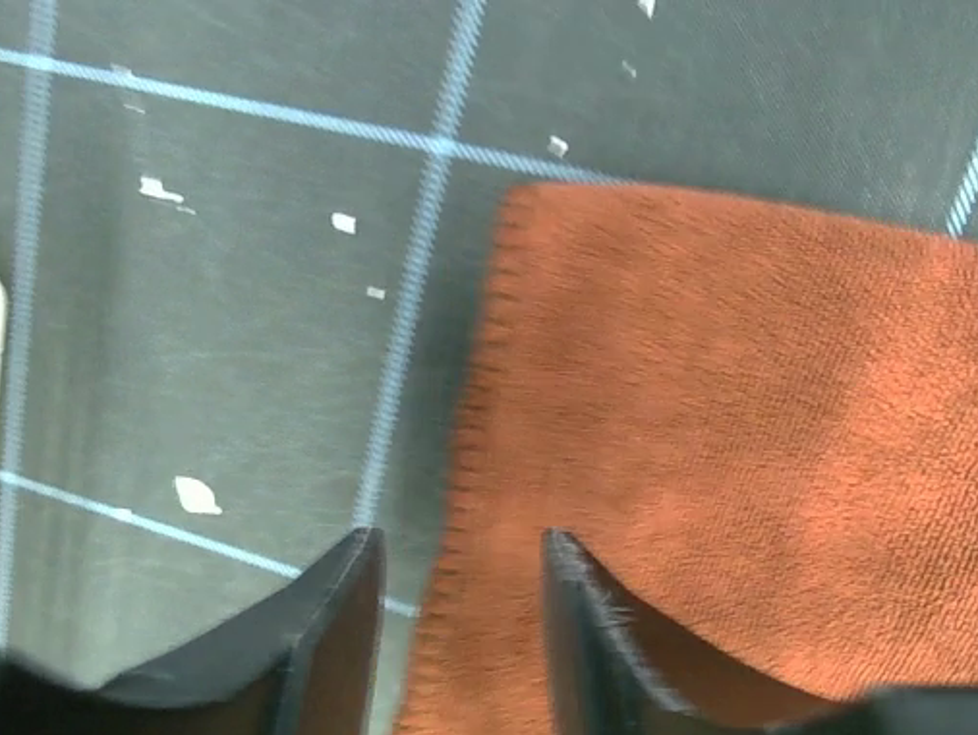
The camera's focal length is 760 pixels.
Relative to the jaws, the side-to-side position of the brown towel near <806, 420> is 6.8 centimetres to the right.
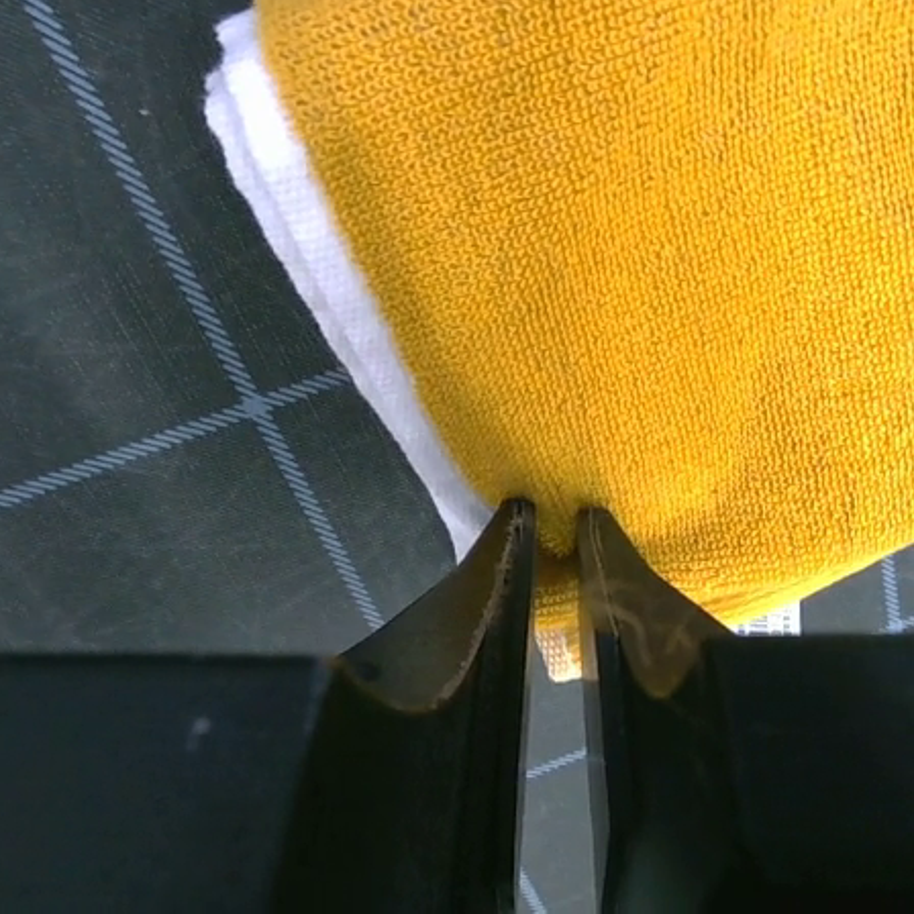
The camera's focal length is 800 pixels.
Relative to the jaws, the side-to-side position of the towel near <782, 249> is 3.7 centimetres to the right.
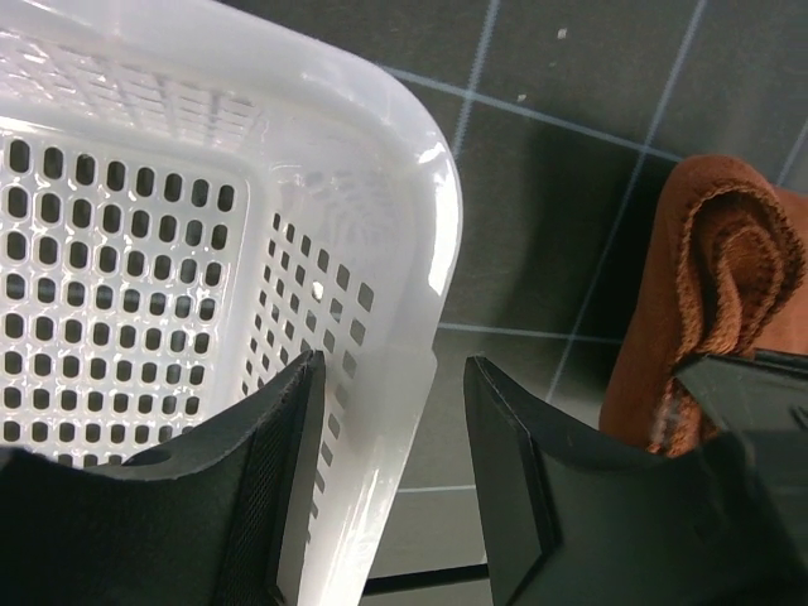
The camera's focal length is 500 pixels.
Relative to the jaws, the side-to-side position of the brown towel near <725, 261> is 10.5 centimetres to the right.
